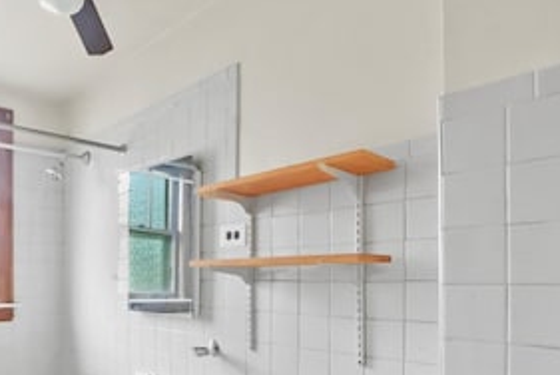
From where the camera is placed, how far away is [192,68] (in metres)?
2.11

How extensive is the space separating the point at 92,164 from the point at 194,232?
1.02 metres

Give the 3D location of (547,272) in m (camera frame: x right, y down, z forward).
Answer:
(0.48, 0.17, 1.01)

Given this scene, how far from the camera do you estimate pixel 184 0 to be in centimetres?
201

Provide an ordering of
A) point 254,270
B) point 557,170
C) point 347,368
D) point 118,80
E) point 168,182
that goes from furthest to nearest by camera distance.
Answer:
point 118,80
point 168,182
point 254,270
point 347,368
point 557,170

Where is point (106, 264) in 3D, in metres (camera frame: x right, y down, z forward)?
(-0.97, 0.42, 2.41)

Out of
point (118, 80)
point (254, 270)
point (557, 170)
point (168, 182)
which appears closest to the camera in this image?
point (557, 170)

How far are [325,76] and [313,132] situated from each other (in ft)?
0.58

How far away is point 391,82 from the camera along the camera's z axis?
156cm

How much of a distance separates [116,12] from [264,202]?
1032 mm

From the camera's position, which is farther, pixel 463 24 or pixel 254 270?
pixel 254 270

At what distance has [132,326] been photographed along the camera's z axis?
2184 mm

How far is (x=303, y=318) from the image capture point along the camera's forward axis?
1589 mm

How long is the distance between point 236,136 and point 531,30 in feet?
3.30

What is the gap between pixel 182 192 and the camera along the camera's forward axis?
2013 mm

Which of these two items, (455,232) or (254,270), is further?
(254,270)

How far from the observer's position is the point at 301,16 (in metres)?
1.79

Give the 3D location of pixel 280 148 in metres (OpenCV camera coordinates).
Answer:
(-0.03, -0.12, 1.76)

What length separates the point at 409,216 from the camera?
1.45 m

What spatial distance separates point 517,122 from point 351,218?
0.57 metres

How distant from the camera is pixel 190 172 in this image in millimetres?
1975

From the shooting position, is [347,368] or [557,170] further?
[347,368]

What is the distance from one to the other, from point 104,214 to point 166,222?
23.9 inches
